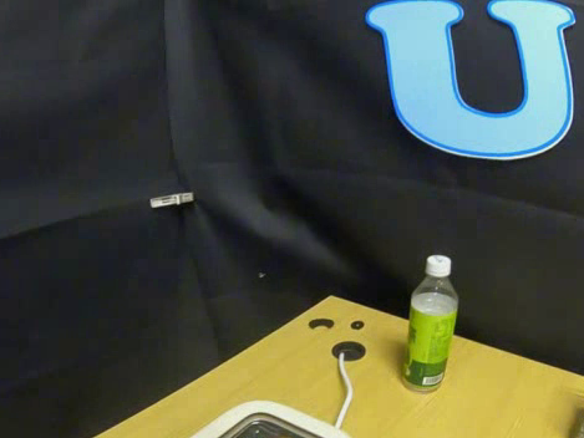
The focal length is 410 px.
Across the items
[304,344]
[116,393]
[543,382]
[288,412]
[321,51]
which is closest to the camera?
[288,412]

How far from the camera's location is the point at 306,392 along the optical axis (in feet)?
1.68

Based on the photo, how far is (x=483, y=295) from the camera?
63.5cm

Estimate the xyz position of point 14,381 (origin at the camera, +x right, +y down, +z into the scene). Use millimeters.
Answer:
(-568, 345, 625)

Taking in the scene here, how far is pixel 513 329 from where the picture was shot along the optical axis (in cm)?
60.4

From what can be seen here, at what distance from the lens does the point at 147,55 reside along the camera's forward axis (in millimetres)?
835

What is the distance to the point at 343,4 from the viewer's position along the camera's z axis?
0.65m

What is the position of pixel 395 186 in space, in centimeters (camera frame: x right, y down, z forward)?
(18.0, -7.2, 70.4)

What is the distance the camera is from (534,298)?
0.57 metres

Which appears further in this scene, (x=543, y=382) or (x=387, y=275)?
(x=387, y=275)

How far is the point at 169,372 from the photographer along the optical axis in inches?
36.53

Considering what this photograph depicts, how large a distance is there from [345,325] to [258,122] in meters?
0.51

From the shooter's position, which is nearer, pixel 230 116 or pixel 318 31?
pixel 318 31

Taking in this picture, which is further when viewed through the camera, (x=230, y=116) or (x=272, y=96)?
(x=230, y=116)

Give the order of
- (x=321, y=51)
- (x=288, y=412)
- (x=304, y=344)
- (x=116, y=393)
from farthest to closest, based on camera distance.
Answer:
(x=116, y=393) > (x=321, y=51) > (x=304, y=344) > (x=288, y=412)

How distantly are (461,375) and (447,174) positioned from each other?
362mm

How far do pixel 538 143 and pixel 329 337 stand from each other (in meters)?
0.50

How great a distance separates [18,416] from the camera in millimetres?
619

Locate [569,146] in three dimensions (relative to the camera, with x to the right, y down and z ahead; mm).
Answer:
(397, -147, 487)

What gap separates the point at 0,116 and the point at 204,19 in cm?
51.6

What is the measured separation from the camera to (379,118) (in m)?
0.69

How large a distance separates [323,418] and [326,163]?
527mm

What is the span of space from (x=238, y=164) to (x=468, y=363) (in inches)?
26.10
